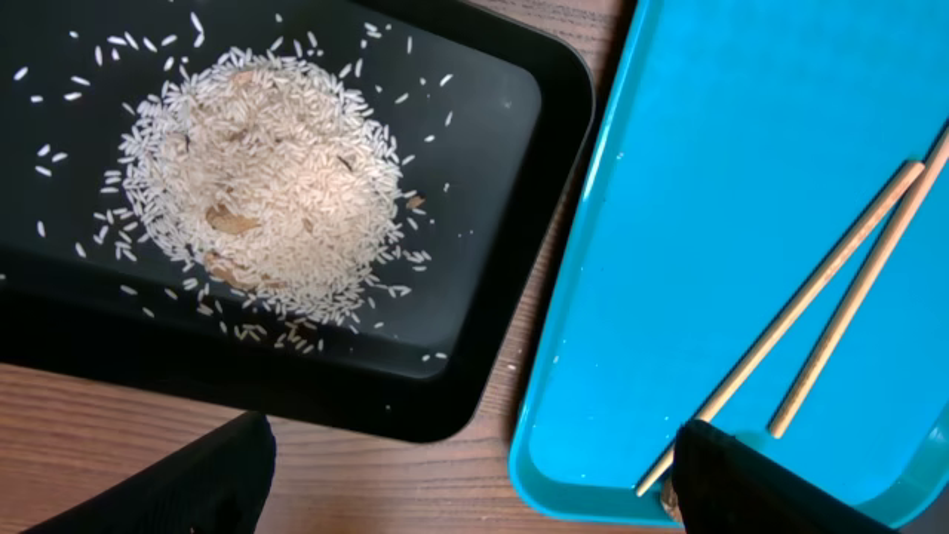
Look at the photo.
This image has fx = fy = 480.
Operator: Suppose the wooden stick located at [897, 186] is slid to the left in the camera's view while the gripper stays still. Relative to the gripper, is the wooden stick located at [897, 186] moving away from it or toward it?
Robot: toward it
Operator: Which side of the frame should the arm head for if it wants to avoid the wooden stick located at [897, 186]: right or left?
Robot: left
